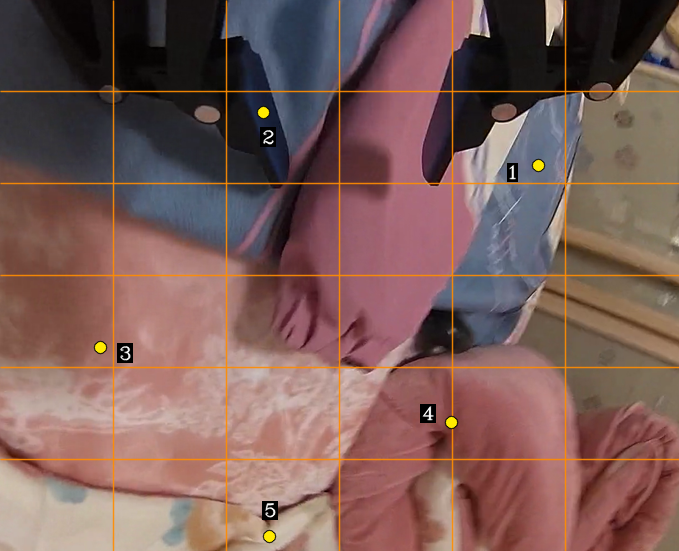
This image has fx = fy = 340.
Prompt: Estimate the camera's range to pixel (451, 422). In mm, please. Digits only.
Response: 295

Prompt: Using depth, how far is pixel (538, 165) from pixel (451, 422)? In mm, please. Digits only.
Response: 418

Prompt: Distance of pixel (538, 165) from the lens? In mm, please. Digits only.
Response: 463

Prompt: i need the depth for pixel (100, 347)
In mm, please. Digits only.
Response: 99

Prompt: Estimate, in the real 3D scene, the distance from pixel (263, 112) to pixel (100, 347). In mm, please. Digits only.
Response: 97

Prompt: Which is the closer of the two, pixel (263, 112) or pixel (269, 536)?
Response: pixel (263, 112)

